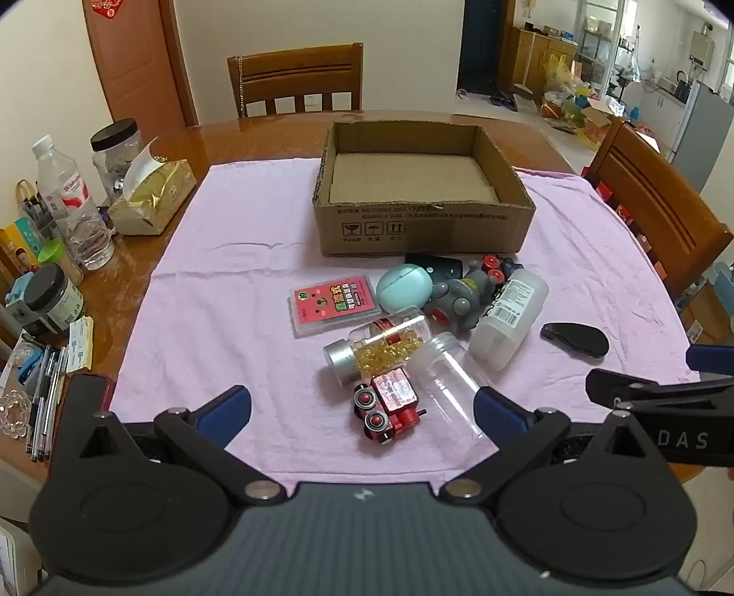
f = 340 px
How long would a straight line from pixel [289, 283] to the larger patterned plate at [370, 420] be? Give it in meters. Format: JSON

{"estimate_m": null}

Can you see a glossy brown wooden table? Format: JSON

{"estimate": true}

The brown cardboard box at [422, 229] is how far from the camera? Give it in meters. Format: JSON

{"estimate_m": 0.366}

